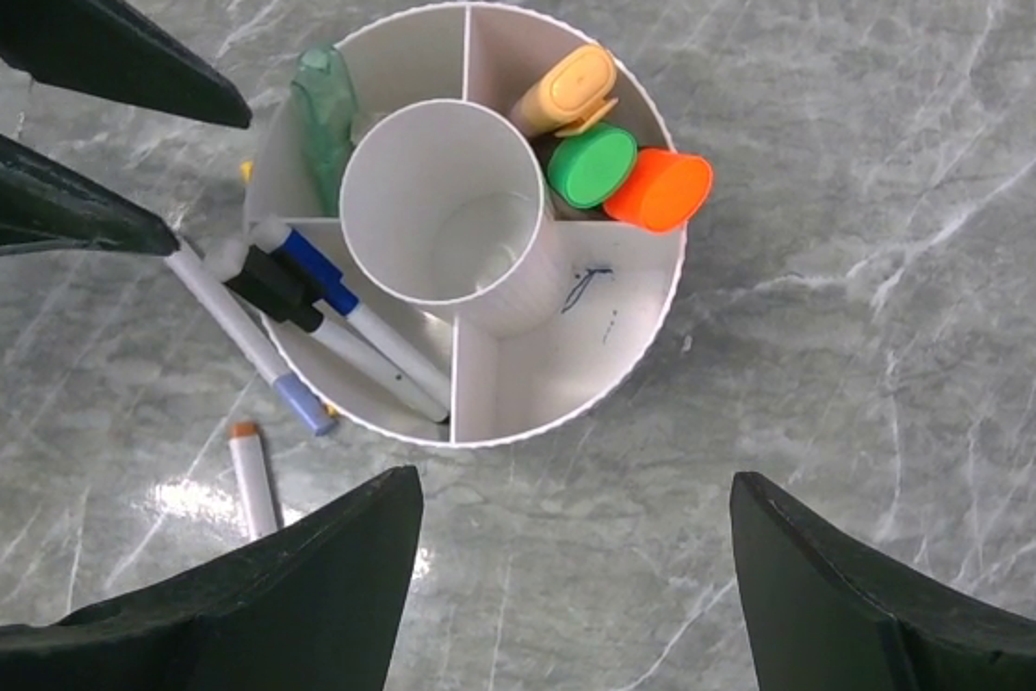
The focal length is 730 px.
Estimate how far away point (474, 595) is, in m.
0.334
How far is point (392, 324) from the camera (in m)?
0.288
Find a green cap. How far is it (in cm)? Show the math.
Pixel: (593, 162)
Edges: (560, 195), (625, 130)
Size in pixels = sqrt((625 - 560)^2 + (195 - 130)^2) = 92 px
True size ≈ 2.6 cm
Depth = focal length * true size / size in pixels = 730 * 2.6 / 92 = 20.6 cm
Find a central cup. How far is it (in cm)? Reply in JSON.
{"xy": [444, 205], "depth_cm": 29.4}
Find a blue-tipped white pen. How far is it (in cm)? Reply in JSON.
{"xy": [271, 233], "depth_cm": 24.2}
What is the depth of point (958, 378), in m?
0.325
